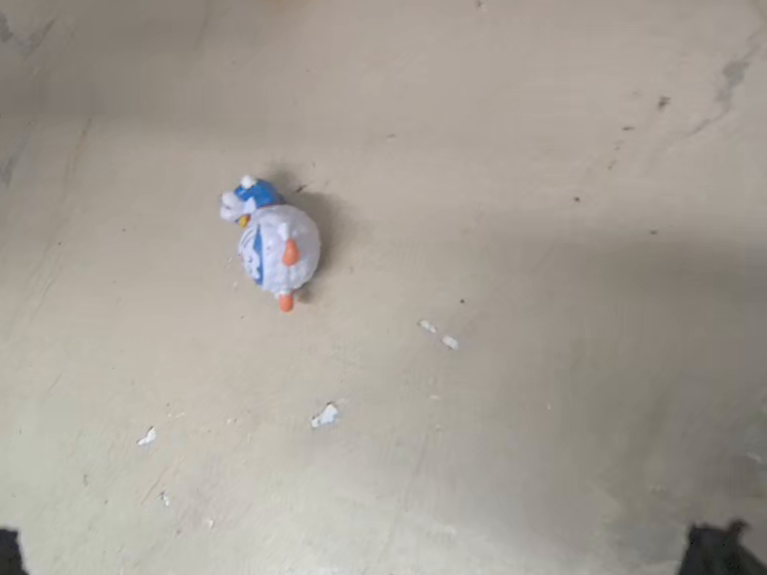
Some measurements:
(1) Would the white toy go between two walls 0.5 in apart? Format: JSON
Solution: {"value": false}
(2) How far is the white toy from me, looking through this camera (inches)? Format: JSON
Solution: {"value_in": 9.2}
